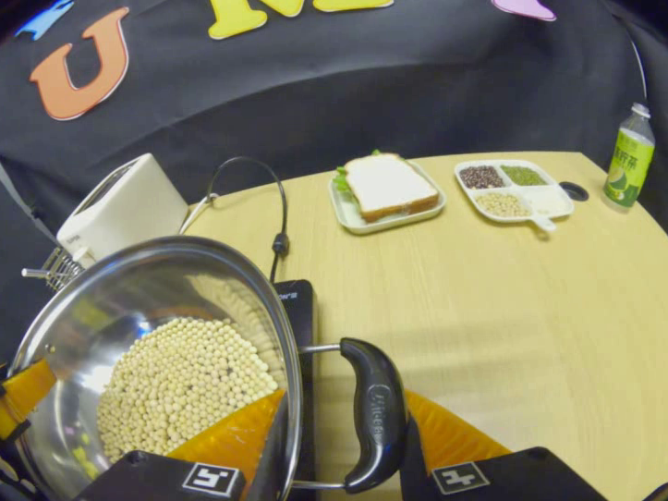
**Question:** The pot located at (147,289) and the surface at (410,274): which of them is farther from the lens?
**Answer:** The surface at (410,274) lies farther out.

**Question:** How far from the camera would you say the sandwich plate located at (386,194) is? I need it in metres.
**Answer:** 0.375 metres, roughly.

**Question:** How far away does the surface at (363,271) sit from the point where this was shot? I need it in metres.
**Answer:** The depth is 0.341 metres.

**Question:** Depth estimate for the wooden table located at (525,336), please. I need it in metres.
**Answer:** The depth is 0.233 metres.

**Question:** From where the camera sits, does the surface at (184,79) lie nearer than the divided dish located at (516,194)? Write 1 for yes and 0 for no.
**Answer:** 0

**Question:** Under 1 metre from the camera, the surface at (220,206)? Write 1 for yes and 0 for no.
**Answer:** 1

